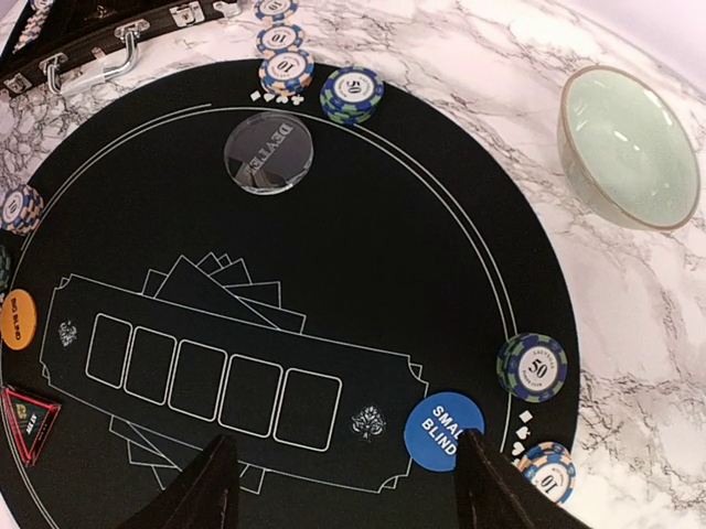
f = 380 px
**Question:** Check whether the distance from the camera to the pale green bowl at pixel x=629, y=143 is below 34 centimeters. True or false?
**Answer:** true

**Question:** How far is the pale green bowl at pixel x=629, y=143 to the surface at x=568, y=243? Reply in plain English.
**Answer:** From the pale green bowl at pixel x=629, y=143 to the surface at x=568, y=243 it is 91 millimeters.

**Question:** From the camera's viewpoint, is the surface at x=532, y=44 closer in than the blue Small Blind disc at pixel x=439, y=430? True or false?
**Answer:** false

